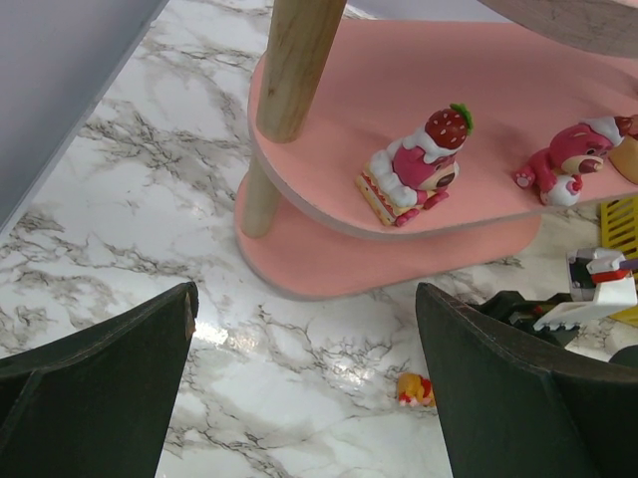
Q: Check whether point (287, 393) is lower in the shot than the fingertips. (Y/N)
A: Y
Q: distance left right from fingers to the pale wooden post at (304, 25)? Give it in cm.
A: 0.1 to the left
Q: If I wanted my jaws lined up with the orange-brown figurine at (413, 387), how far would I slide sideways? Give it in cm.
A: 9.7 to the right
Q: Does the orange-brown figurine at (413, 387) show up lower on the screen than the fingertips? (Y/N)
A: Y
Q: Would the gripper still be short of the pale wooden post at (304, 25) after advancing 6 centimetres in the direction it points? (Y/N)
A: Y
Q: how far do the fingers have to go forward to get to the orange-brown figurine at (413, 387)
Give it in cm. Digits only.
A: 5.6
